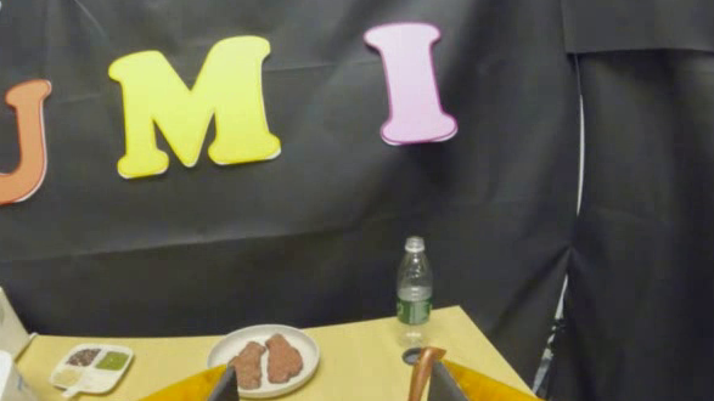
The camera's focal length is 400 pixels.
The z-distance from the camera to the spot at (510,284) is ninety-four centimetres.
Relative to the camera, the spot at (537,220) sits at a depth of ninety-three centimetres.
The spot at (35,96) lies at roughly sixty-two centimetres from the camera.
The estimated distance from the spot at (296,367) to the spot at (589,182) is eighty-four centimetres.
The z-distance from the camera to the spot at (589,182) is eighty-eight centimetres.
